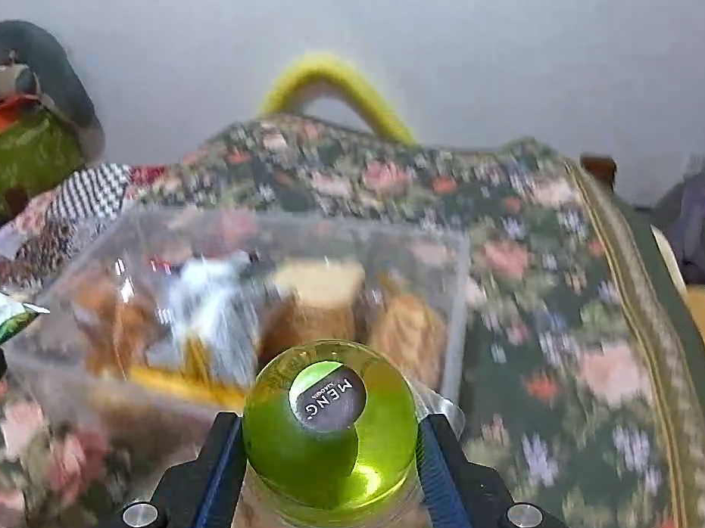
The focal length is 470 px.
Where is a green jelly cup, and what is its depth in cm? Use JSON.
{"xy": [330, 445], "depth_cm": 10.1}
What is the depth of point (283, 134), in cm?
63.7
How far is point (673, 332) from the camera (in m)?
0.28
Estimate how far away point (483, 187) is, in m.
0.51
